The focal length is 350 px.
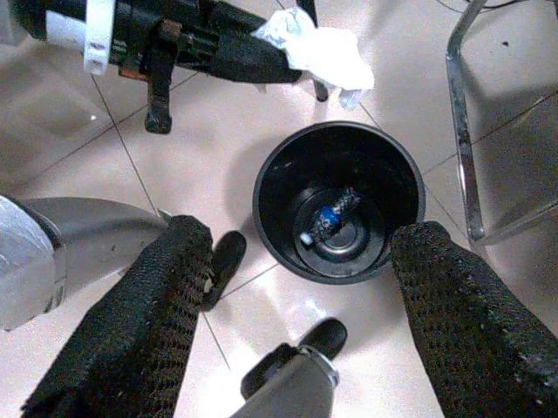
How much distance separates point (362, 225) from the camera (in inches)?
27.71

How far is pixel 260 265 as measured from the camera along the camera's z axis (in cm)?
72.6

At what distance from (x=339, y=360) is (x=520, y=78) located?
2.246 feet

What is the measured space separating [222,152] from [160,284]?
0.759 metres

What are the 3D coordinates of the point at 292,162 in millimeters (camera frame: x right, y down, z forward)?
(23, -69, 588)

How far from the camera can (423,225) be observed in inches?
3.73

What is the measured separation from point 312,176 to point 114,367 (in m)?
0.614

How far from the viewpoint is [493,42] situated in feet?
2.508

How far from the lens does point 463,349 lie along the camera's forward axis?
68 millimetres

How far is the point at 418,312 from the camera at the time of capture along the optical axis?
88 millimetres

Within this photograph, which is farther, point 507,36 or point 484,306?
point 507,36

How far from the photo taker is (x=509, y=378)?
5.8 cm

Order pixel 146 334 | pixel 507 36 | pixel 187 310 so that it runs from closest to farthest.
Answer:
pixel 146 334, pixel 187 310, pixel 507 36

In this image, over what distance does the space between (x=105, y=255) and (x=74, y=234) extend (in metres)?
0.046

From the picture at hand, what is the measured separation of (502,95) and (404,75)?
0.668 feet

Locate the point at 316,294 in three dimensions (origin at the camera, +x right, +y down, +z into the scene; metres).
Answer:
(0.073, 0.178, 0.694)

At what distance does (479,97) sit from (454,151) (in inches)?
5.19

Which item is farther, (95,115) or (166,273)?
(95,115)

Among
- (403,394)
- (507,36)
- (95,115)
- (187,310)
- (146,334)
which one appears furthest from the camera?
(95,115)

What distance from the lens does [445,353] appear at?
0.075 metres

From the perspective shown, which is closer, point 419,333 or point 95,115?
point 419,333

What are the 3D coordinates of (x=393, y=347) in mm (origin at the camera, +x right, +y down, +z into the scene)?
(213, 265, 652)

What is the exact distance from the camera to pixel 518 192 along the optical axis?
0.678 m
